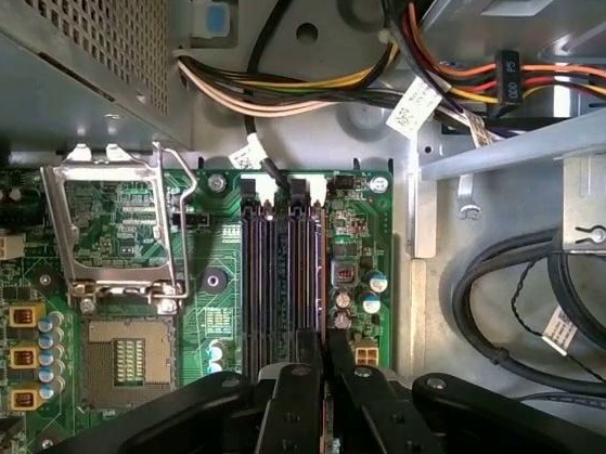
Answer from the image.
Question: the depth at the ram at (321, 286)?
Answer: 187 mm

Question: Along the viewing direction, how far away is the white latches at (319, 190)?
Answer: 178 mm

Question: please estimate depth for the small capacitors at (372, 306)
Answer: 187 mm

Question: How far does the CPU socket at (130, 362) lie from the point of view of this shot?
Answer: 190 mm

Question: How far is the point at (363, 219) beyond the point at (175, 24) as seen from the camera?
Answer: 26 mm

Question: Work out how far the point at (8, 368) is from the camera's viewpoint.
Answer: 187 mm

